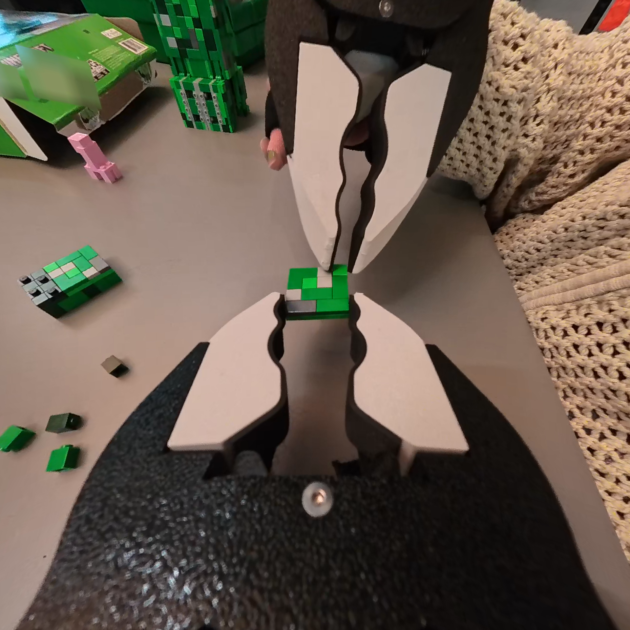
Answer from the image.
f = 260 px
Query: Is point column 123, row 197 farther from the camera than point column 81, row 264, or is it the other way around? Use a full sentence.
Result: Of point column 123, row 197 and point column 81, row 264, the one sitting further away is point column 123, row 197.
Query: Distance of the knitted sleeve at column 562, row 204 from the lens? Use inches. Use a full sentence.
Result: The knitted sleeve at column 562, row 204 lies at roughly 8.1 inches from the camera.
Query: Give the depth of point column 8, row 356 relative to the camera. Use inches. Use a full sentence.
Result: From the viewpoint of this photo, point column 8, row 356 is 6.7 inches away.
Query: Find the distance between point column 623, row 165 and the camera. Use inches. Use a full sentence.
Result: Relative to the camera, point column 623, row 165 sits at a depth of 6.4 inches.
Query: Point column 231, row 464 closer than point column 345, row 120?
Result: Yes.
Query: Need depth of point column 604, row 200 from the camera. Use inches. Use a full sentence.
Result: The photo places point column 604, row 200 at a depth of 6.1 inches.
